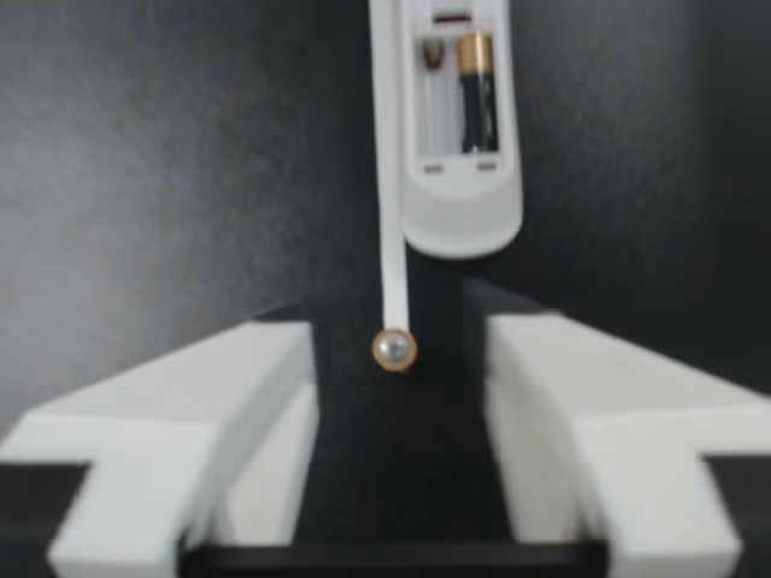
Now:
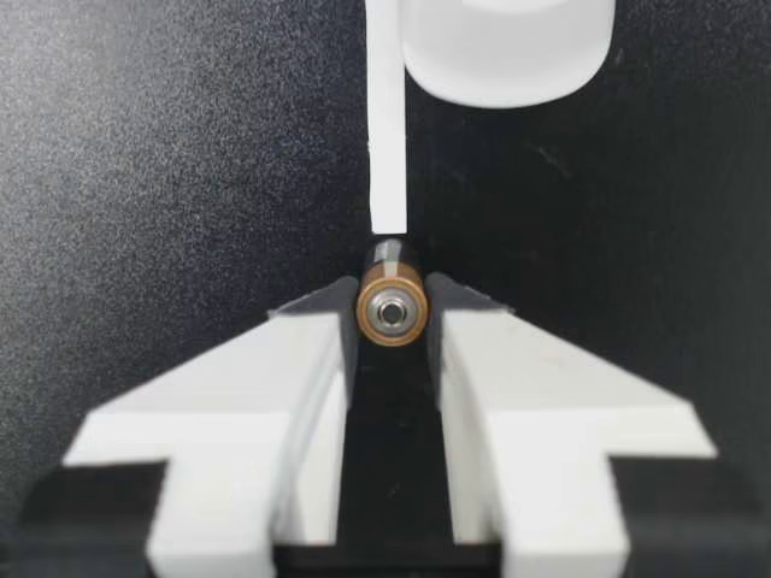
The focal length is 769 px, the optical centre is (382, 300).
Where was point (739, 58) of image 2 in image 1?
[601, 230]
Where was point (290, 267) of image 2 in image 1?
[334, 360]
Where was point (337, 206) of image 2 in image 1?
[364, 321]
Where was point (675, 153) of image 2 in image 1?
[571, 285]
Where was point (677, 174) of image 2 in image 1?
[574, 297]
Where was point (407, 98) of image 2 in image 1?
[407, 257]
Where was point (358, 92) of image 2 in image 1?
[377, 253]
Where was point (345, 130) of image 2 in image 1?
[369, 276]
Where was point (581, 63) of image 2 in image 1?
[505, 229]
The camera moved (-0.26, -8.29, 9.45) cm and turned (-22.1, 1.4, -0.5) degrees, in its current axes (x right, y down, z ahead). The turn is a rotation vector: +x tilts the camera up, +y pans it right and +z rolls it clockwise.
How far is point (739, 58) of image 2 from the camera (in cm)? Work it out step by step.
Match in image 1: (601, 230)
Lens distortion: small
Corrected for the turn = (601, 230) rotated by (22.1, -1.4, 0.5) degrees = (608, -93)
Shift in y = -93 - 58 = -151 px
Pixels from centre = -93 - 300 = -393 px
Depth = (focal length * move down - pixels from centre * move ahead) / shift = (769 * (-8.29) - (-393) * 9.45) / (-151) = (-6375.01 - (-3713.85)) / (-151) = -2661.16 / (-151) = 17.6 cm
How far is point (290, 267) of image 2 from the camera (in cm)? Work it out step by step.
Match in image 1: (334, 360)
Lens distortion: small
Corrected for the turn = (334, 360) rotated by (22.1, -1.4, 0.5) degrees = (313, 55)
Shift in y = 55 - 267 = -212 px
Pixels from centre = 55 - 300 = -245 px
Depth = (focal length * move down - pixels from centre * move ahead) / shift = (769 * (-8.29) - (-245) * 9.45) / (-212) = (-6375.01 - (-2315.25)) / (-212) = -4059.76 / (-212) = 19.1 cm
